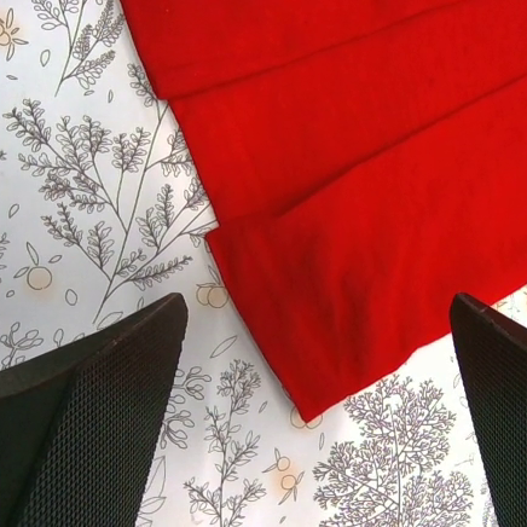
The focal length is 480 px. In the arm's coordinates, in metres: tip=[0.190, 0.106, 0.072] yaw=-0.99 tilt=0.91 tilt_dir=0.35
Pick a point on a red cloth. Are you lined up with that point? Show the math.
Red cloth: pixel (410, 146)
Where the gripper would land if it went straight down: (282, 288)
Offset right in the picture: about 0.061 m
Offset up in the picture: about 0.064 m
Picture right, in the arm's axes = (cos(yaw), sin(yaw)) = (cos(-0.99), sin(-0.99)) = (0.549, -0.836)
Picture up, in the arm's axes = (-sin(yaw), cos(yaw)) = (0.836, 0.549)
Move = offset right * picture right + offset up * picture up = 0.061 * (0.549, -0.836) + 0.064 * (0.836, 0.549) = (0.087, -0.016) m
New position = tip + move = (0.190, 0.106) + (0.087, -0.016) = (0.277, 0.090) m
Distance to move = sqrt(0.087^2 + (-0.016)^2) = 0.088 m
Lined up (within 0.02 m)? 0.088 >= 0.02, so no
